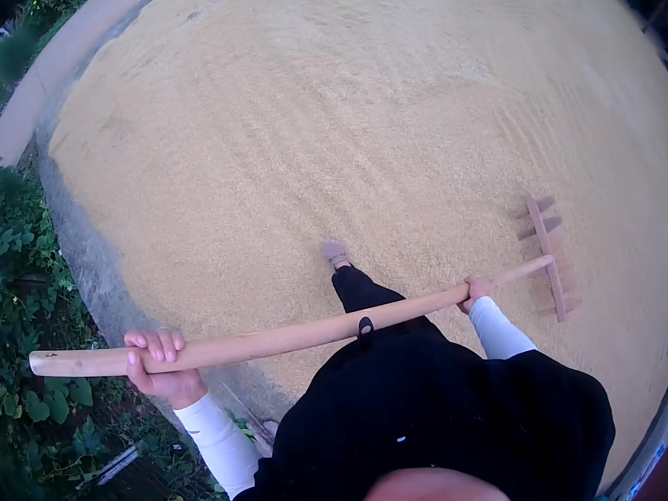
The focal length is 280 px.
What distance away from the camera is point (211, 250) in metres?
1.297

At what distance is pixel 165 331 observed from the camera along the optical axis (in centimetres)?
26.4

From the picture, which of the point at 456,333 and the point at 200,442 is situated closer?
the point at 200,442

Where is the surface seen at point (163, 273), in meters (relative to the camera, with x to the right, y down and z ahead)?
(-0.901, 0.121, 1.280)

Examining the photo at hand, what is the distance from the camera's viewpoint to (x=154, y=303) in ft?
4.173

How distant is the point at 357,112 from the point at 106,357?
149.7cm

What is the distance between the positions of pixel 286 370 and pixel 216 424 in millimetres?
1043

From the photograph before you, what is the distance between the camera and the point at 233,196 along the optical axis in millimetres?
1335

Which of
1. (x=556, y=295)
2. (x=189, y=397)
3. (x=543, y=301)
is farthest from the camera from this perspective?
(x=543, y=301)

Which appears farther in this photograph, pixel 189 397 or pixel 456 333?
pixel 456 333

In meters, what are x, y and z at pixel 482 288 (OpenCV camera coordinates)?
(0.331, 0.085, 0.556)

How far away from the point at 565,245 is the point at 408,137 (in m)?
1.123

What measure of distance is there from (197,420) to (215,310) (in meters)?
1.077

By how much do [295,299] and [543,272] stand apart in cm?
136.4

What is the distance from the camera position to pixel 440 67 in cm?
140.0

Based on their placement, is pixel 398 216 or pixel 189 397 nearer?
pixel 189 397

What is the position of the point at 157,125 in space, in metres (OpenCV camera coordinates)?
(-1.175, -0.832, 1.456)

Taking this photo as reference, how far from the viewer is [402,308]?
45.2 centimetres

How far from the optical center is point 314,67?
1.438 m

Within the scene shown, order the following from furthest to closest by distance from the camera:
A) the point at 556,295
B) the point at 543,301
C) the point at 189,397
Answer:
the point at 543,301
the point at 556,295
the point at 189,397

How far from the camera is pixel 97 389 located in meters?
1.379

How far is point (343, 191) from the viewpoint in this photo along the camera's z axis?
1.311 metres

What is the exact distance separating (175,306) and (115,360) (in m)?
1.207
